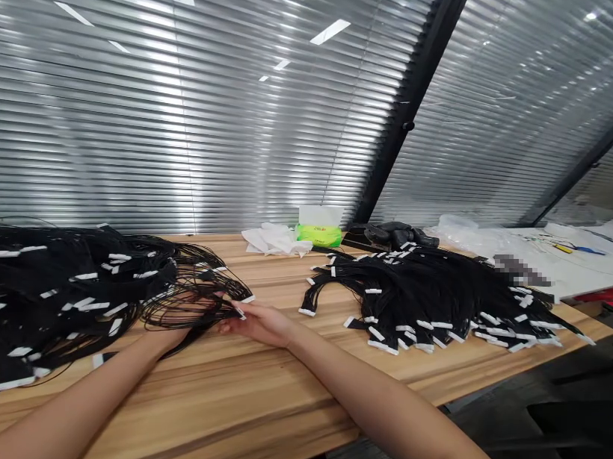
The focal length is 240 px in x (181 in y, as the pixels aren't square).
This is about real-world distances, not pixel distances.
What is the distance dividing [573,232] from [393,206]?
3.047 ft

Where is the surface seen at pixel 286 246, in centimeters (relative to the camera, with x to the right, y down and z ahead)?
(-5.3, 6.0, 60.8)

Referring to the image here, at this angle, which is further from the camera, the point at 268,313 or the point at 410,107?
the point at 410,107

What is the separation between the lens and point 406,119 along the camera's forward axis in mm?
628

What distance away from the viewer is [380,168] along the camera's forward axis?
28.32 inches

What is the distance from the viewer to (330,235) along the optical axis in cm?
69.5

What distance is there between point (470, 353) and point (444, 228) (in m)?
0.620

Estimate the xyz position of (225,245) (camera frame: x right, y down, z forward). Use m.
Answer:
(-0.219, 0.058, 0.633)

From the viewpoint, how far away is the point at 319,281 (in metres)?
0.526

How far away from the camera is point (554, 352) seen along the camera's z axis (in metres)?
0.434

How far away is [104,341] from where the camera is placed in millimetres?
342

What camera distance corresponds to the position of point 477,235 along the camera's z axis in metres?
0.865

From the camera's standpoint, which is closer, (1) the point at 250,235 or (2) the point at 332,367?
(2) the point at 332,367

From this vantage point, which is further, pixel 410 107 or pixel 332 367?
pixel 410 107

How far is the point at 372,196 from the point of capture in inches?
30.50

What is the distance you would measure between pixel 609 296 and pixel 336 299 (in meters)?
2.241

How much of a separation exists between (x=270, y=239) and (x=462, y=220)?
76.7 centimetres

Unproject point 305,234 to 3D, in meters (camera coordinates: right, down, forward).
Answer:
(-0.005, 0.020, 0.685)

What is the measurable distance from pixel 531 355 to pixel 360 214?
601 mm

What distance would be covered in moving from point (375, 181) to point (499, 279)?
46.3 cm

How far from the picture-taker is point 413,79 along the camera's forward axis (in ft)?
1.882
